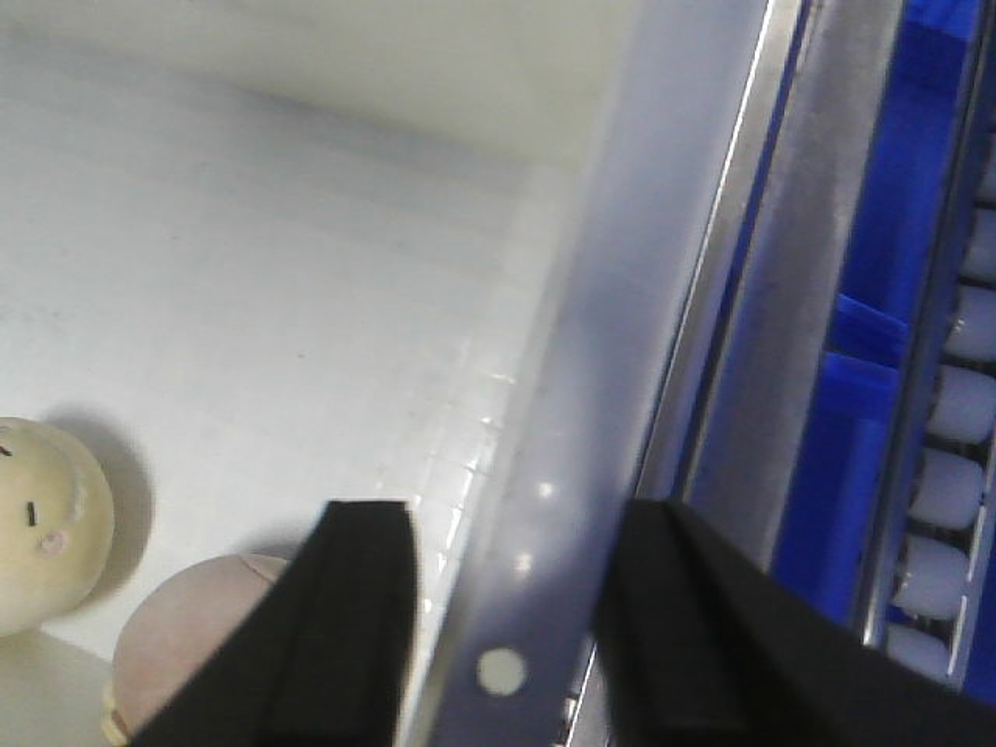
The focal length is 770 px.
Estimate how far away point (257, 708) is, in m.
0.070
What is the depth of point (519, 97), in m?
0.245
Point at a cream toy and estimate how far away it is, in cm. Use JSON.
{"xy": [47, 522], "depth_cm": 26.5}
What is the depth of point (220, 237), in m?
0.347
